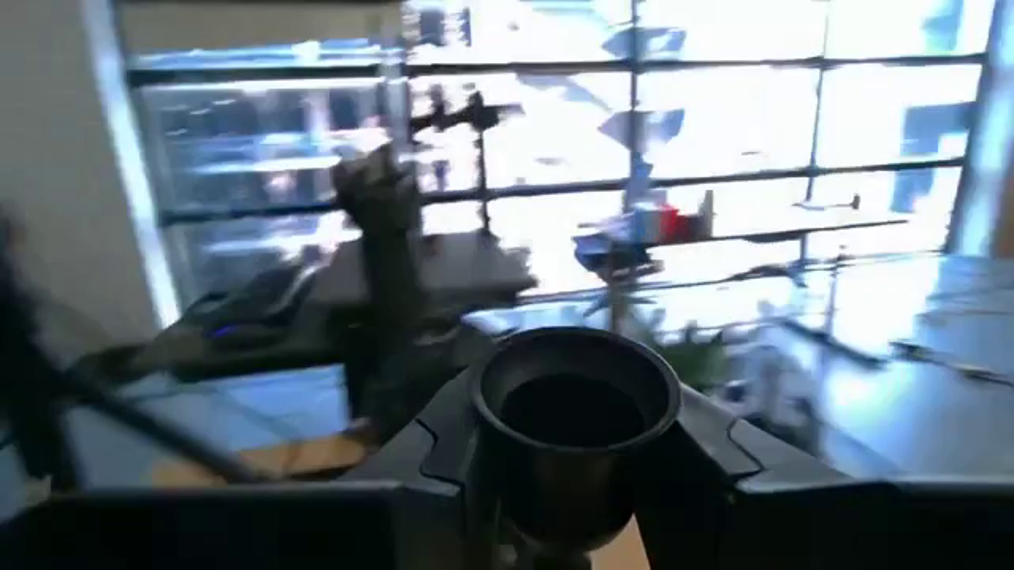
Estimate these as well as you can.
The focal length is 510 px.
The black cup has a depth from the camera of 0.098 meters.
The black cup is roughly 0.027 meters across.
